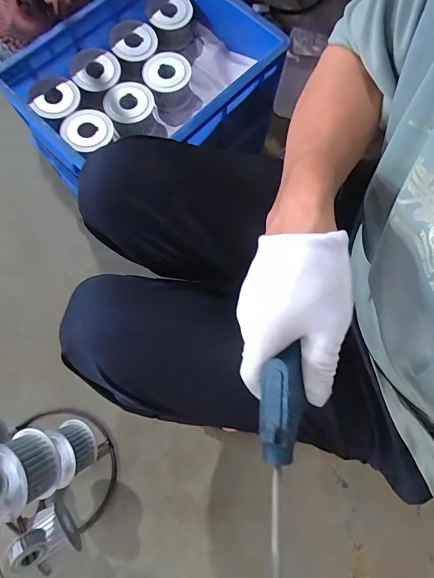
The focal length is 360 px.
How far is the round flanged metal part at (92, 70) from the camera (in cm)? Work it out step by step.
Edge pixels: (70, 70), (121, 70)
Real size ≈ 9.1 cm
Size in the image = 121 - 70 = 51 px
Distance from the camera = focal length · real size / size in the image = 360 · 9.1 / 51 = 64.2 cm
